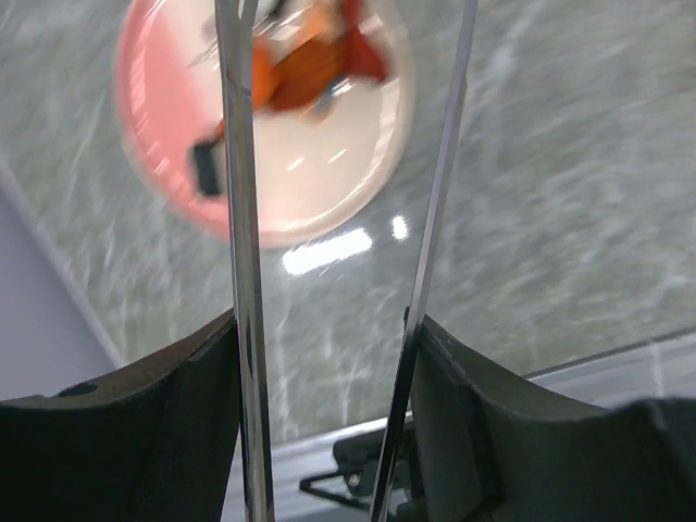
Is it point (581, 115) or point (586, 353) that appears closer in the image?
point (581, 115)

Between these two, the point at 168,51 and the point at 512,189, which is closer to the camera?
the point at 168,51

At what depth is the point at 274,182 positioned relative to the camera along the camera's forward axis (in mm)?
326

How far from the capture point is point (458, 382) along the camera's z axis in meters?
0.083

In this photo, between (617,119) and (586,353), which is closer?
(617,119)

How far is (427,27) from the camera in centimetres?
29.5

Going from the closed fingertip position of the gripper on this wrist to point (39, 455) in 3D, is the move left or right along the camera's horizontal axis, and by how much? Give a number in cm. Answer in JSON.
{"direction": "left", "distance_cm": 3.1}

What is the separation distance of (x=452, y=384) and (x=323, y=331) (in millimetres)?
298

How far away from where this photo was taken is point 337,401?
40.1 centimetres

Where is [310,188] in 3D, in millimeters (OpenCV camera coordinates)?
(-28, -57, 327)

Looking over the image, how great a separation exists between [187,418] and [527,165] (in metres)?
0.310

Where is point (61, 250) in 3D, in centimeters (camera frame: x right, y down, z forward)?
(-24.4, -1.1, 36.0)

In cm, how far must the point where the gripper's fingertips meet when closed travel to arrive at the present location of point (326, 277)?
21.1

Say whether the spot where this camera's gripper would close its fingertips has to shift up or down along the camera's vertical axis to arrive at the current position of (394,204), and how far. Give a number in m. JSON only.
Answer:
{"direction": "up", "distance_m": 0.064}

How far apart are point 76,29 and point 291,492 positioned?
1.469 feet

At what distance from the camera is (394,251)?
0.350 metres

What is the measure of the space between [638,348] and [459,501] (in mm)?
377

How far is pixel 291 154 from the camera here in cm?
31.9

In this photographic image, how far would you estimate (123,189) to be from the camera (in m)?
0.340

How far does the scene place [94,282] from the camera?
36.8cm

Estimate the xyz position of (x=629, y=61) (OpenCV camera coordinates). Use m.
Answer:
(0.199, -0.143, 0.297)

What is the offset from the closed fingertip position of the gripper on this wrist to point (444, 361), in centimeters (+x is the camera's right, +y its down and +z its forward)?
(2.8, 0.4, -5.4)

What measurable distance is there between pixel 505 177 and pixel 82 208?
341mm

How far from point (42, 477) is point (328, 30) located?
291mm

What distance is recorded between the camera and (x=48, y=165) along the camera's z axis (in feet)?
1.102
